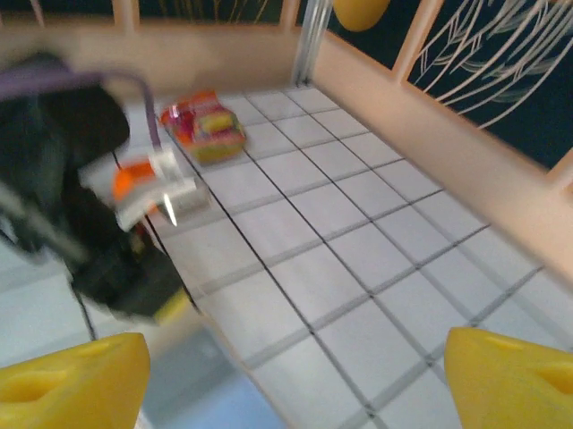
**Distance from camera: which is greater, pixel column 503, row 201 or pixel column 457, row 343?**
pixel column 503, row 201

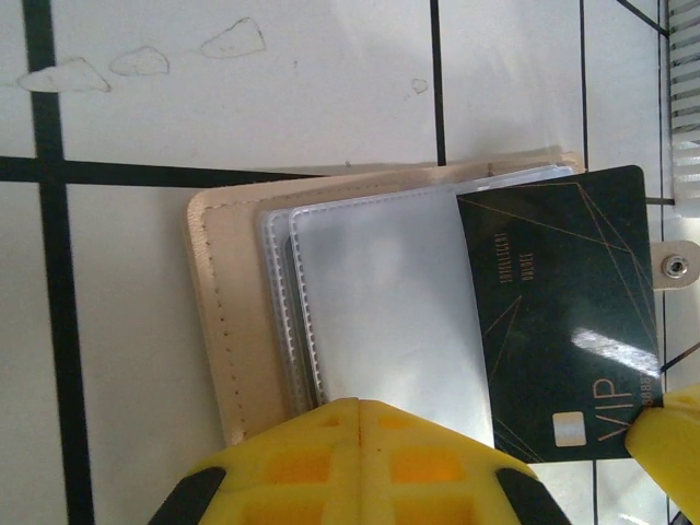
**Distance from camera: which is greater, pixel column 114, row 240 or pixel column 604, row 129?**
pixel column 604, row 129

